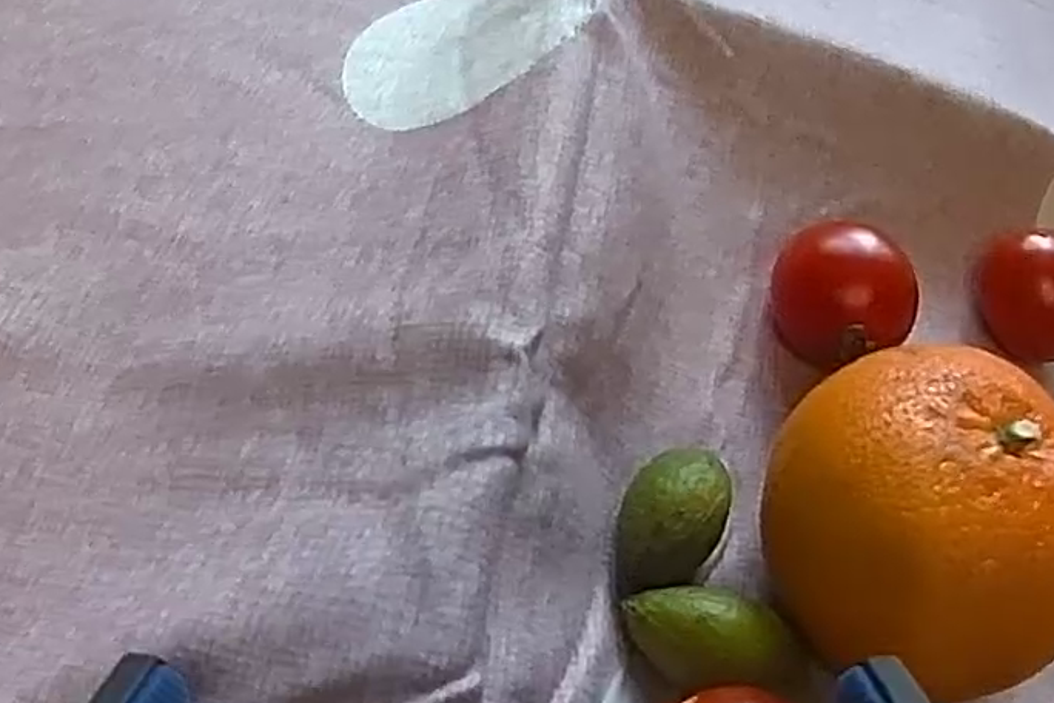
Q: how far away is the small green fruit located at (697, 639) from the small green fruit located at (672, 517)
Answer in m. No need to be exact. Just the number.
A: 0.02
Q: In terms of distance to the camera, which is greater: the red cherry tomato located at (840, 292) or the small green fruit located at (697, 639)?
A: red cherry tomato
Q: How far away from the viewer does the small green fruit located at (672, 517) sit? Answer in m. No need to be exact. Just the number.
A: 0.15
